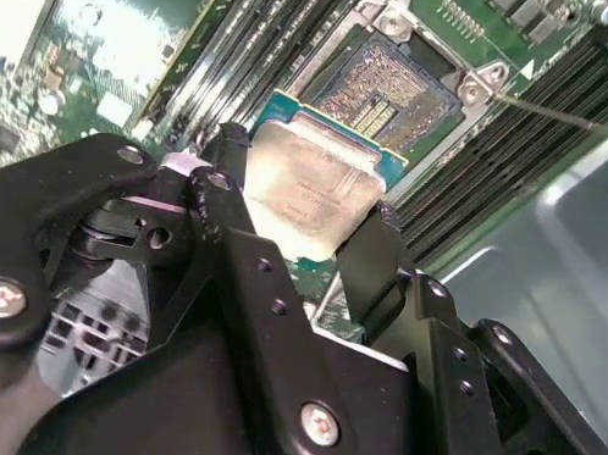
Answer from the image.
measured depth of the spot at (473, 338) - 11.5 cm
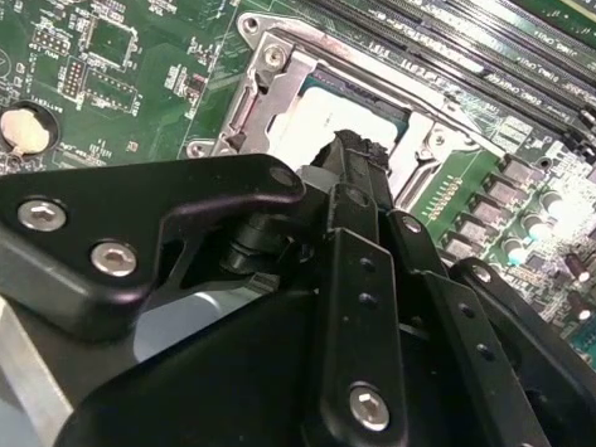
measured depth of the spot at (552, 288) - 22.5 cm
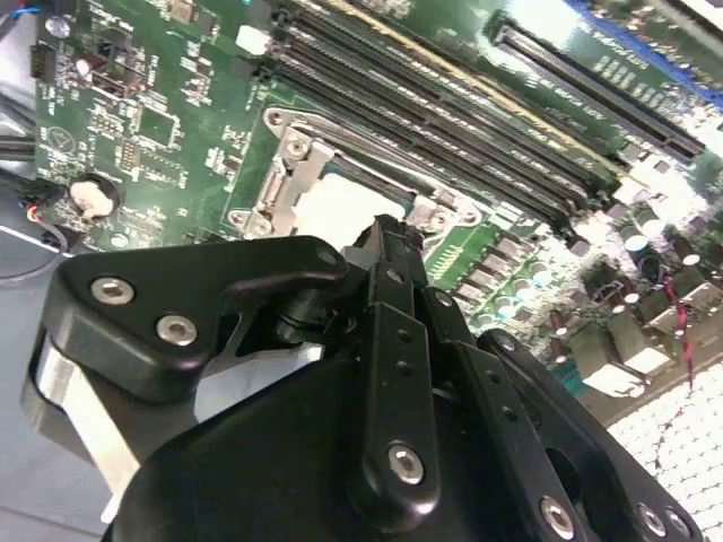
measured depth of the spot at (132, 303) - 7.0 cm
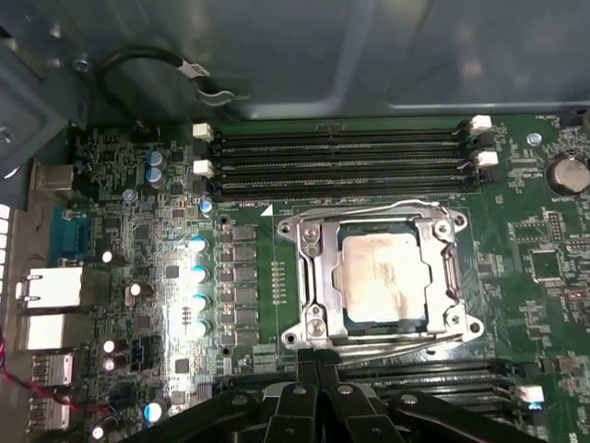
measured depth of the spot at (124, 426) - 17.1 cm
